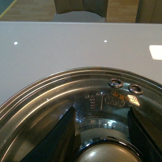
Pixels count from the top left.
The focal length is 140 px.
Measured from the camera, the metal knob at x=104, y=157 is 7 cm away.
The camera sees pixel x=49, y=71 at a depth of 39 cm.
Seen from the camera, pixel x=78, y=13 lies at a depth of 119 cm.
Measured from the camera, pixel x=126, y=49 is 42 cm away.
Pixel x=96, y=63 appears at a camera distance of 39 cm.
Pixel x=4, y=133 is at a depth of 13 cm.
The metal knob at x=104, y=157 lies at a distance from pixel x=89, y=9 of about 131 cm.
